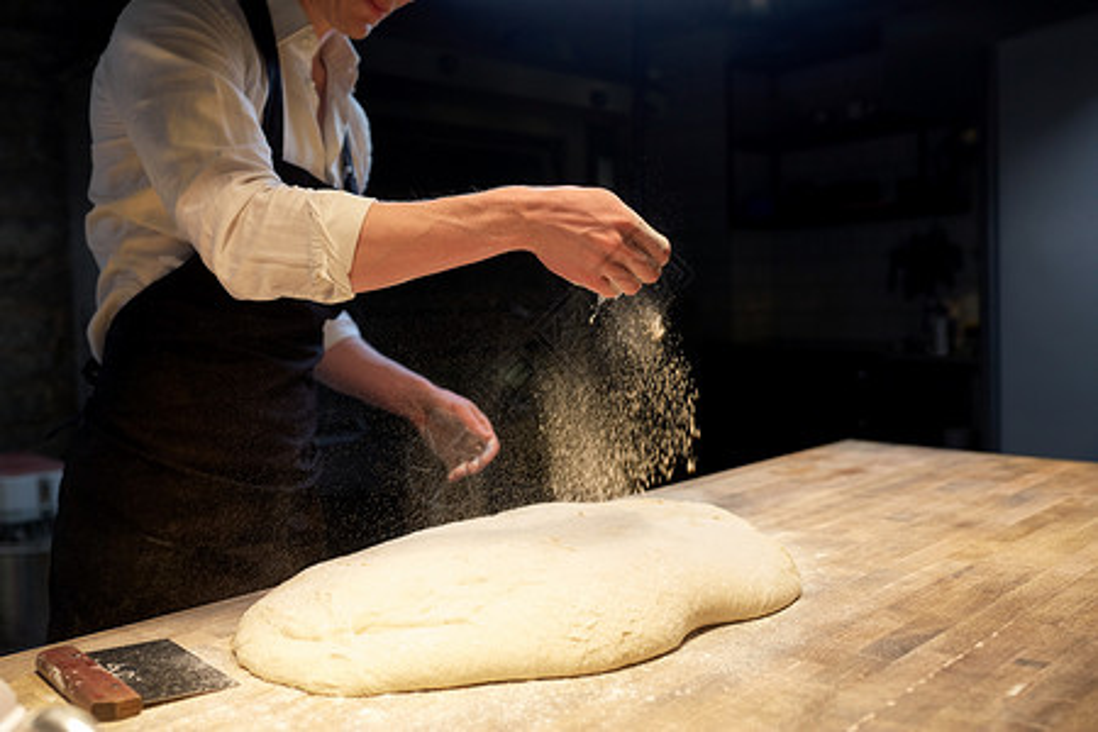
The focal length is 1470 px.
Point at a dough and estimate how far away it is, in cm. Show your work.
Location: (513, 596)
Endpoints: (235, 640), (786, 557)
Apparent size = √((786 - 235)² + (640 - 557)²) = 557 px
Actual size ≈ 46.0 cm
Distance from the camera = focal length × actual size / apparent size = 1470 × 46.0 / 557 = 121.4 cm
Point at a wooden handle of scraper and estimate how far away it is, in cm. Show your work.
Location: (89, 684)
Endpoints: (40, 655), (135, 713)
Apparent size = √((135 - 40)² + (713 - 655)²) = 111 px
Actual size ≈ 8.4 cm
Distance from the camera = focal length × actual size / apparent size = 1470 × 8.4 / 111 = 111.2 cm
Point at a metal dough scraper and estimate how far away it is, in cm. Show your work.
Location: (128, 677)
Endpoints: (42, 677), (235, 681)
Apparent size = √((235 - 42)² + (681 - 677)²) = 193 px
Actual size ≈ 14.8 cm
Distance from the camera = focal length × actual size / apparent size = 1470 × 14.8 / 193 = 112.7 cm
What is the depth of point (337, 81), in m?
1.575
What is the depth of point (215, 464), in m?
1.462
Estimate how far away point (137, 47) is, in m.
1.300
